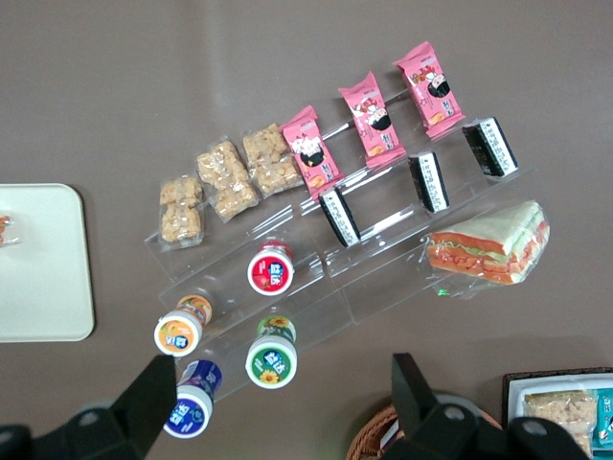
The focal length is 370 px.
Quick one: the green gum seen at x=270, y=360 nearer the lens than the point at x=21, y=290? (yes/no)

Yes

Quick one: the point at x=286, y=360 nearer the lens than the point at x=299, y=434? (yes/no)

Yes

Quick one: the point at x=317, y=438 nearer the lens than the point at x=183, y=428? (yes/no)

No

